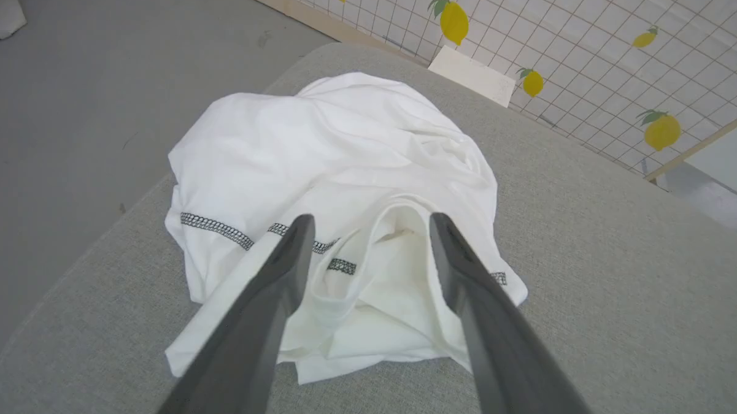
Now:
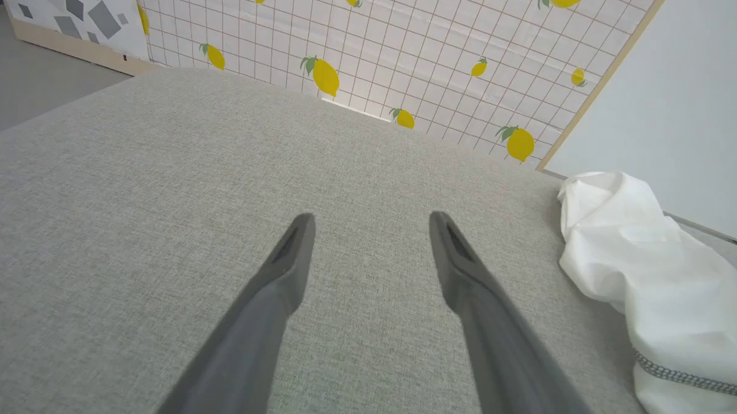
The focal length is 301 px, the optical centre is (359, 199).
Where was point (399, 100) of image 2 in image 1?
[533, 59]
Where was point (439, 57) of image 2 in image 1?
[598, 18]
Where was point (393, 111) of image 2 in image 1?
[522, 71]
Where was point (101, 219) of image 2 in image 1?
hidden
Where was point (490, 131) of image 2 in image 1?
[631, 112]
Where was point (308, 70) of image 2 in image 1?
[436, 13]
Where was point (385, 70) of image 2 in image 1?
[526, 24]
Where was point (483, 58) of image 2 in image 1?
[654, 28]
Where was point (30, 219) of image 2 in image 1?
hidden
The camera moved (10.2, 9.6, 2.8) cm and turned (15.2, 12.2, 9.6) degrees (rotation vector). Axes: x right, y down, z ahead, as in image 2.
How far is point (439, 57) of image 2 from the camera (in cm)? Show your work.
Same point in image 1: (598, 18)
Lens distortion: too large to triangulate
Depth by eye ≈ 77.0 cm
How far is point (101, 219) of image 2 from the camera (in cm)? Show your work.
Same point in image 1: hidden, so can't triangulate
Depth by eye ≈ 17.8 cm
